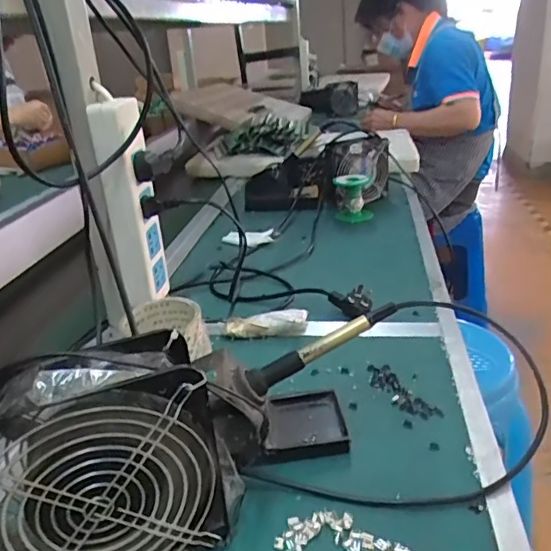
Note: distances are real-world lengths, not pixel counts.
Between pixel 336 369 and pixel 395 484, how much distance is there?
0.532 ft

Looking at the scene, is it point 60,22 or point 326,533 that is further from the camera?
point 60,22

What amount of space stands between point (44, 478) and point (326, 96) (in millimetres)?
2384

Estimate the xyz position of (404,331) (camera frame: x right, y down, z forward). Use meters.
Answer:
(0.145, 0.063, 0.604)

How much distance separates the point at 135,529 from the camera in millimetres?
326

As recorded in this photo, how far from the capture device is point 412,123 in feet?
5.347

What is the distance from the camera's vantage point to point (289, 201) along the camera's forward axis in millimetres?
1059

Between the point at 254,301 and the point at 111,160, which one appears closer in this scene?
the point at 111,160

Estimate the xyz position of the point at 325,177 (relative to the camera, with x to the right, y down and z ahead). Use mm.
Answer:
(99, -194, 1062)

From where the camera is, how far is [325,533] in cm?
36.9

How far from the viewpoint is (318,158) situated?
1089mm

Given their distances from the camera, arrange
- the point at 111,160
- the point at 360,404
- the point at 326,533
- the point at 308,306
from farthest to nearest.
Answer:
the point at 308,306
the point at 111,160
the point at 360,404
the point at 326,533

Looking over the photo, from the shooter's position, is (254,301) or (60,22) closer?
(60,22)

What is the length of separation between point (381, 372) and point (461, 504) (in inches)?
6.72

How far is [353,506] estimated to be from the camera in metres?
0.388

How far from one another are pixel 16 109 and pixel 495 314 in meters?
1.884

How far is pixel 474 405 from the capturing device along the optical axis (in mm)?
461

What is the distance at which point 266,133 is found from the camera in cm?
142.6

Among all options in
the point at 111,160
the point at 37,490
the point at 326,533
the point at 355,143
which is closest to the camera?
the point at 37,490

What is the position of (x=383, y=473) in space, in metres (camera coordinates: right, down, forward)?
(0.082, 0.151, 0.407)

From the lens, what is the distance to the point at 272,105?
2.152 metres

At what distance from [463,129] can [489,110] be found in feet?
0.400

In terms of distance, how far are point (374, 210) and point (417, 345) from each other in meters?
0.471
